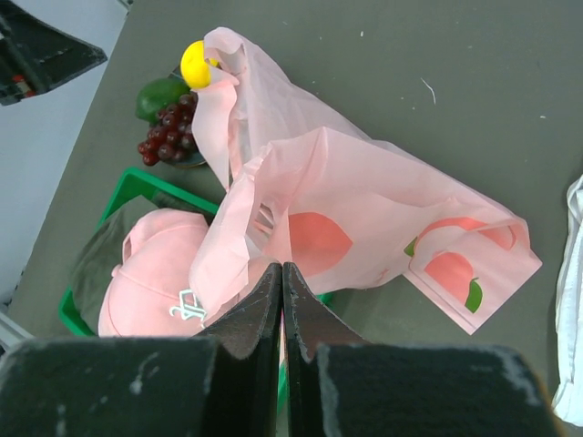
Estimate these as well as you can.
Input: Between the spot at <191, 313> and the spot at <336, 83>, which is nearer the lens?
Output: The spot at <191, 313>
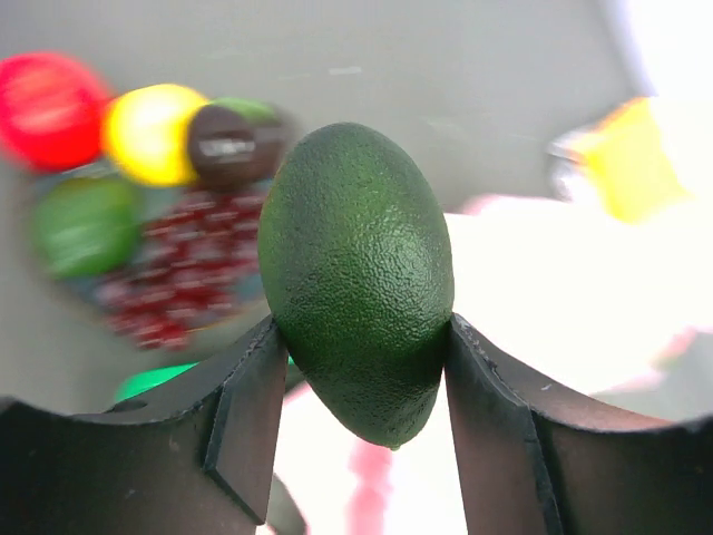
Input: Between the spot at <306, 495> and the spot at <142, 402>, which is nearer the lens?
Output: The spot at <142, 402>
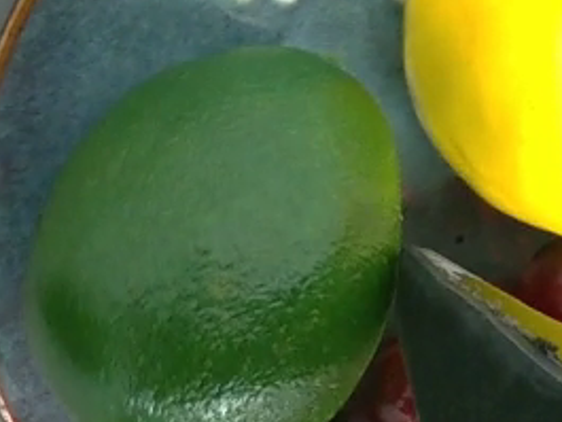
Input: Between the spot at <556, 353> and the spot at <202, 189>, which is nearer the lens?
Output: The spot at <556, 353>
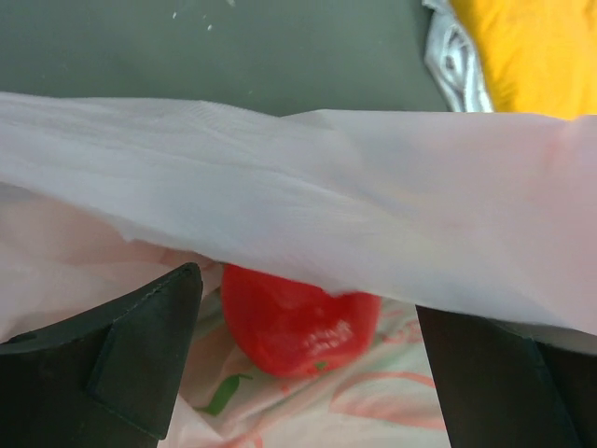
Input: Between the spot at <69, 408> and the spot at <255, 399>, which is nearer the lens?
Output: The spot at <69, 408>
